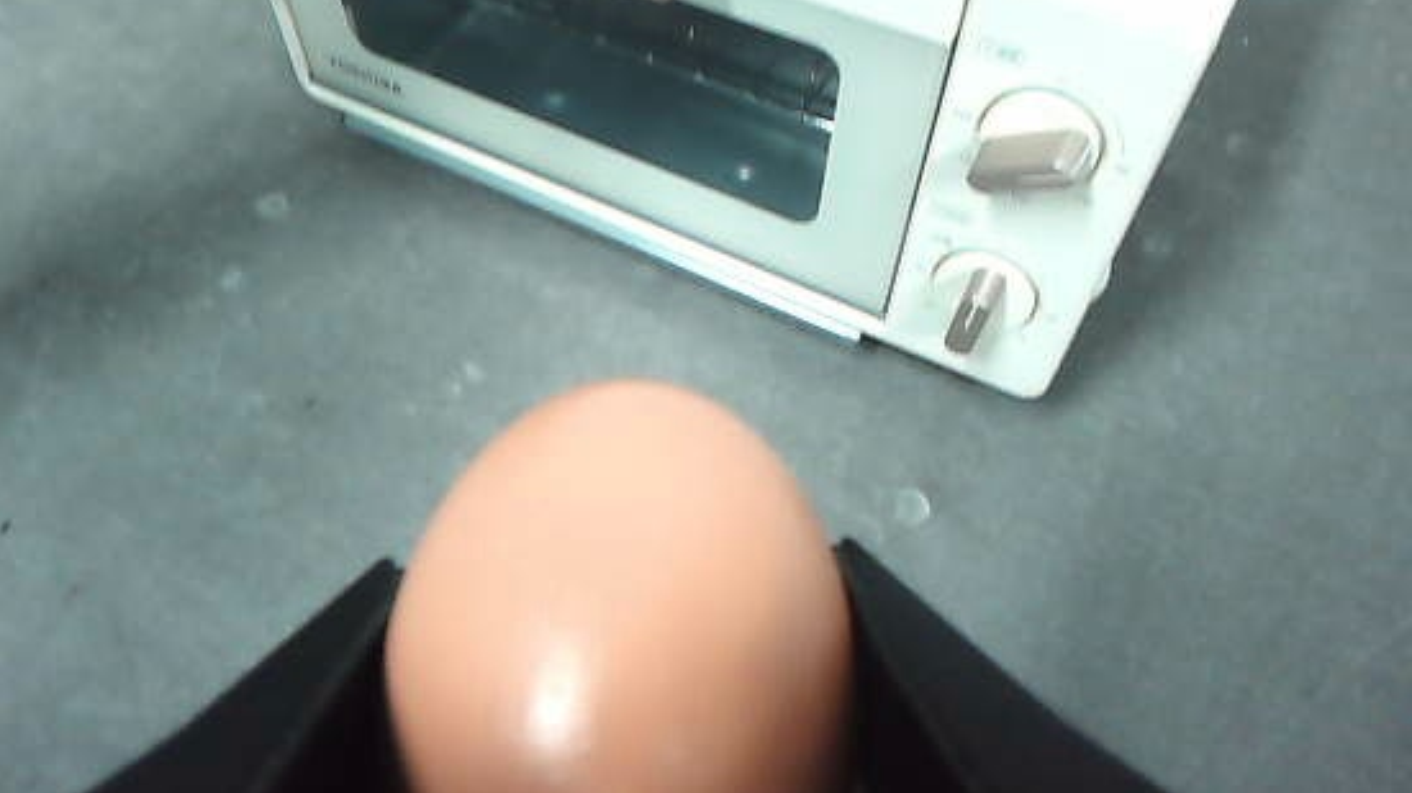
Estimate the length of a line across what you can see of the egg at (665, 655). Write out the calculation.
Physical size ≈ 3.9 cm
Edge pixels: (386, 655), (851, 655)
Apparent size = 851 - 386 = 465 px
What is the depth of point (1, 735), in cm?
40.3
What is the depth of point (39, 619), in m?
0.428
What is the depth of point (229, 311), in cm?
51.2
